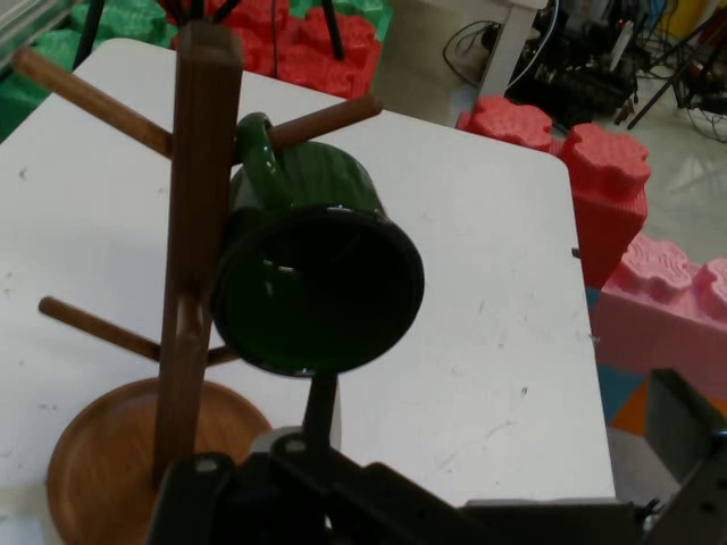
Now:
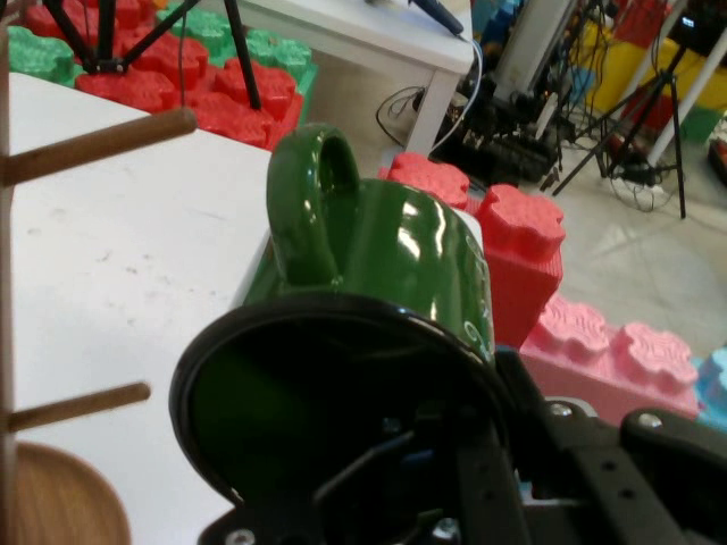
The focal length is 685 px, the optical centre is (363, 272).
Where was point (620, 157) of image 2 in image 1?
[698, 85]
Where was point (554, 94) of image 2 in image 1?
[630, 22]
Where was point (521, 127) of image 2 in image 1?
[595, 59]
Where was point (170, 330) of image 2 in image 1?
hidden
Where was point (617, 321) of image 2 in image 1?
[699, 258]
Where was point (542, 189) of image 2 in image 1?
[616, 122]
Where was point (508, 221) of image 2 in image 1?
[592, 161]
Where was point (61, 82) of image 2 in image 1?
[157, 42]
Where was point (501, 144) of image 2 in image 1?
[575, 78]
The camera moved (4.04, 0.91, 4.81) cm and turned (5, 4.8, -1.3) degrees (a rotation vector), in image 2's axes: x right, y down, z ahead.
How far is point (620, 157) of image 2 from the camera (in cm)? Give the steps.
Same point in image 1: (698, 85)
Lens distortion: small
Without the rotation = (698, 85) rotated by (-5, -4.8, 1.3) degrees = (627, 160)
Shift in x = 627 - 620 = 7 px, too small to triangulate
Depth ≈ 244.8 cm
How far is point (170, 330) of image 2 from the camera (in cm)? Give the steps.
Same point in image 1: hidden, so can't triangulate
Depth ≈ 57.3 cm
